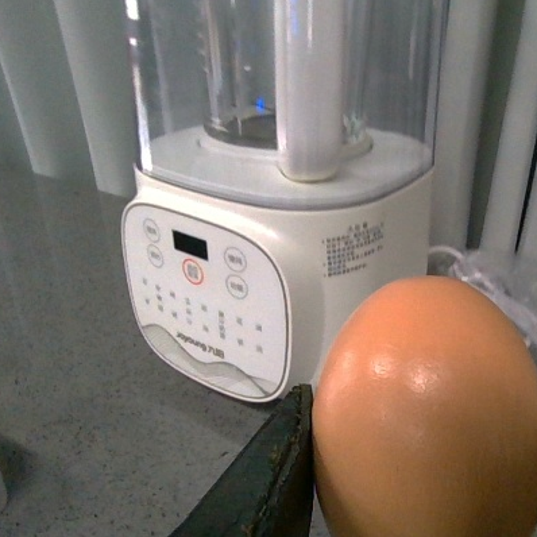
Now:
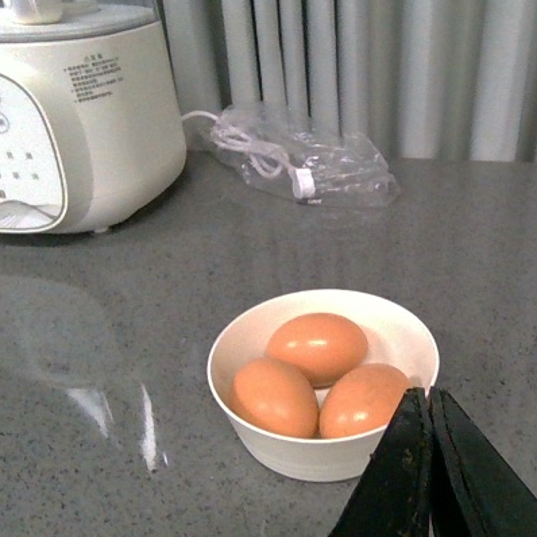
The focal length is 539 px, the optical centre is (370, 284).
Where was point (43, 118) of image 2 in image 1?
[285, 294]
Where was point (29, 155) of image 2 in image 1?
[258, 327]
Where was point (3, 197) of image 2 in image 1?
[221, 357]
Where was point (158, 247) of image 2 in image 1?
hidden
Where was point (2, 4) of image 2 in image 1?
[275, 148]
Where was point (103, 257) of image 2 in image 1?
hidden
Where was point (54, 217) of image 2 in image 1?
[267, 393]
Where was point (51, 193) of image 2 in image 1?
[271, 370]
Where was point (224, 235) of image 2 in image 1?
hidden
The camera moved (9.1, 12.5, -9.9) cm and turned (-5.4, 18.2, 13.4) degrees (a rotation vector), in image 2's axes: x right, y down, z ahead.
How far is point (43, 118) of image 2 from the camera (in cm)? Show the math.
In image 1: (285, 294)
Lens distortion: small
With the camera's turn undone = (285, 294) rotated by (5.4, -18.2, -13.4) degrees = (94, 285)
Parallax in y = 285 − 118 = 167 px
Pixels from centre = 285 − 284 = 1 px
Depth = (focal length × move down − pixels from centre × move ahead) / parallax = (539 × 12.5 − 1 × (-9.9)) / 167 = (6737.5 − (-9.9)) / 167 = 6747.4 / 167 = 40.4 cm
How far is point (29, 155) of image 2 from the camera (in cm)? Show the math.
In image 1: (258, 327)
Lens distortion: small
With the camera's turn undone = (258, 327) rotated by (5.4, -18.2, -13.4) degrees = (72, 328)
Parallax in y = 328 − 155 = 173 px
Pixels from centre = 328 − 284 = 44 px
Depth = (focal length × move down − pixels from centre × move ahead) / parallax = (539 × 12.5 − 44 × (-9.9)) / 173 = (6737.5 − (-435.6)) / 173 = 7173.1 / 173 = 41.5 cm
